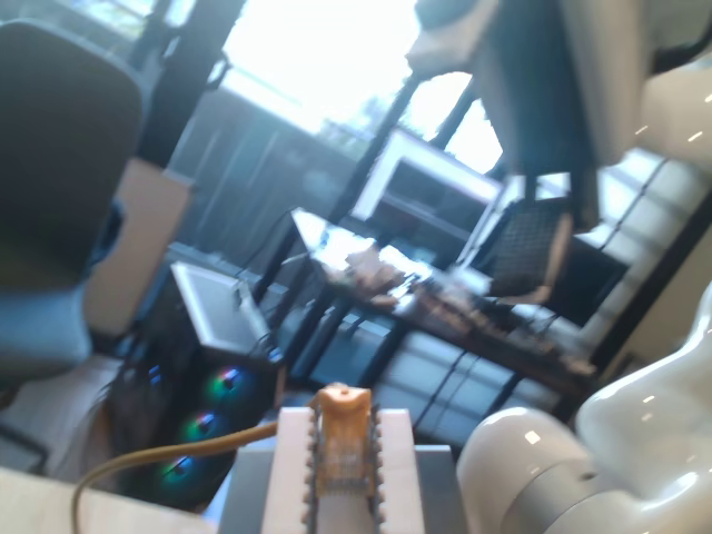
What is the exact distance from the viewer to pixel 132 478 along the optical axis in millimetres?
1811

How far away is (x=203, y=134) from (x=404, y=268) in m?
1.314

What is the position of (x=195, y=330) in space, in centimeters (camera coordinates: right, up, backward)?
(-41.7, -15.1, -174.9)

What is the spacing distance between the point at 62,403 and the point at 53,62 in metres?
1.126

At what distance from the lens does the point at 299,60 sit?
2.880 m

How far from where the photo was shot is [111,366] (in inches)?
94.10

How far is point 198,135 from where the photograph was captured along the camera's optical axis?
116.29 inches

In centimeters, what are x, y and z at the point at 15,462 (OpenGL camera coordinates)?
(-88.1, -48.9, -176.1)

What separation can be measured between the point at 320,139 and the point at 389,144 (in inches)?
40.04

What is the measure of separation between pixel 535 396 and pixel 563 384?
0.775 m

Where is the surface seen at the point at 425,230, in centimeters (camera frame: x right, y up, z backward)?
(22.3, 13.6, -222.0)

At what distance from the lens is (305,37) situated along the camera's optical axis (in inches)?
111.83

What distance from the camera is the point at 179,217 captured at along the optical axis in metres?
2.231

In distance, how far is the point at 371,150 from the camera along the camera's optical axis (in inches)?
115.78

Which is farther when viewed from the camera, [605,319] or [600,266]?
[605,319]

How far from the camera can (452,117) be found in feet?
9.388

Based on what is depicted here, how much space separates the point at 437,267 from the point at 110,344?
1155 mm

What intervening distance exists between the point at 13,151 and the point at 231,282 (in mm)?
849

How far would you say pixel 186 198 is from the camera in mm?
2211

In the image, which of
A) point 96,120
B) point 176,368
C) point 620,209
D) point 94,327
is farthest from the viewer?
point 620,209

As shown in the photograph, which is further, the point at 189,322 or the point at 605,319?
the point at 605,319

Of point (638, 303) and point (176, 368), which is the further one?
point (638, 303)

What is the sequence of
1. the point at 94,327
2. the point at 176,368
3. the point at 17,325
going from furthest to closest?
the point at 94,327 > the point at 176,368 > the point at 17,325
